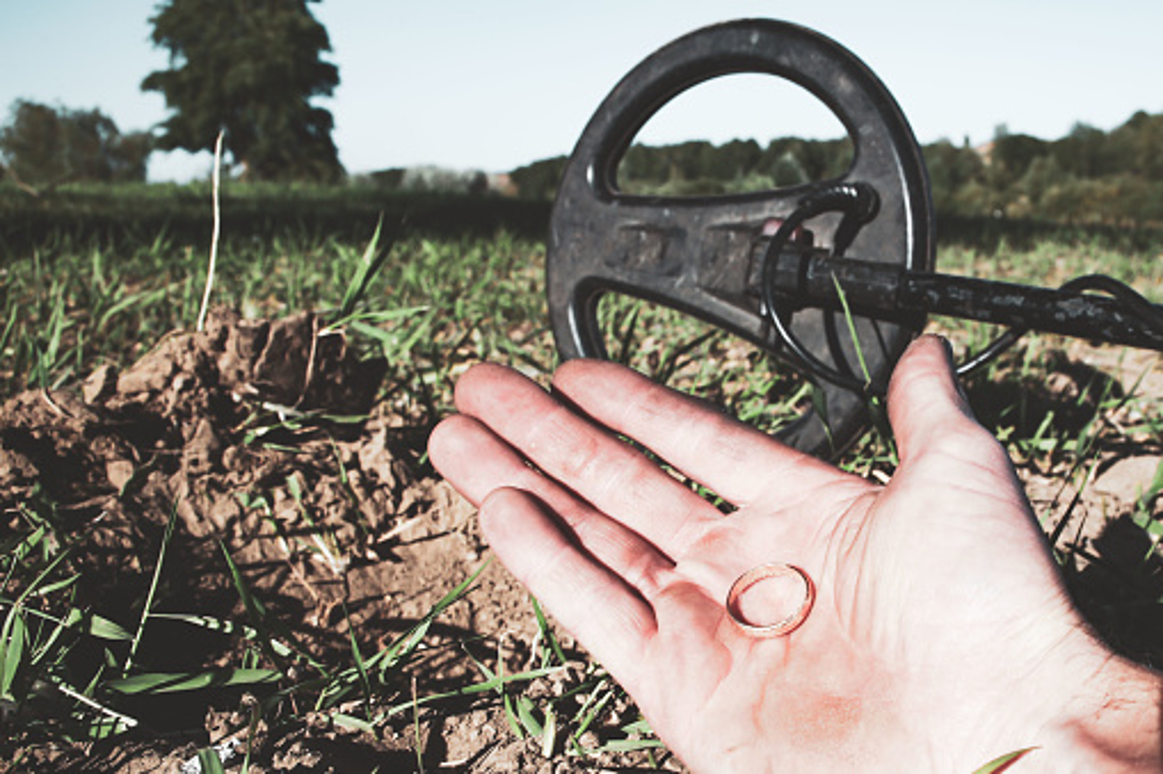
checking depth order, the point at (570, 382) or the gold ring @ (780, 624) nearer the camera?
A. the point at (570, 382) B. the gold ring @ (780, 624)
B
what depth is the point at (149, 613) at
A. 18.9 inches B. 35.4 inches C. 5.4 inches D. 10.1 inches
D
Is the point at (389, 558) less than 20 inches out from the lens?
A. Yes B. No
A
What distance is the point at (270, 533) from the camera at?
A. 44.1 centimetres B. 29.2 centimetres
B
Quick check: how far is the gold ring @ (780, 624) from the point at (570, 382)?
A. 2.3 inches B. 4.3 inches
B
